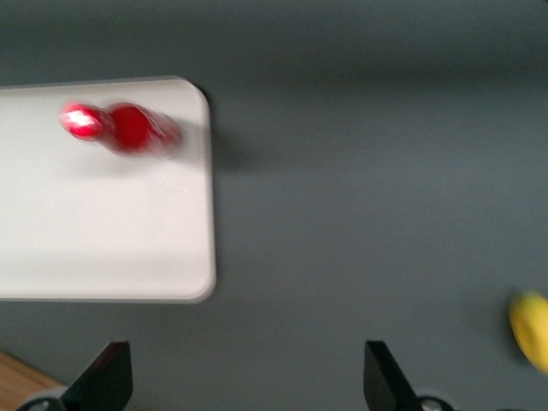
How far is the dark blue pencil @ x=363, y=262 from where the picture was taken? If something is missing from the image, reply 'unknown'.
unknown
tray visible? (yes/no)
Yes
Give a pixel on a bottle, and its distance along the optical axis in millimetres. If something is missing from the image, reply 'unknown'.
x=124, y=129, 349 mm
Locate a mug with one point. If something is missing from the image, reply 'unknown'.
unknown
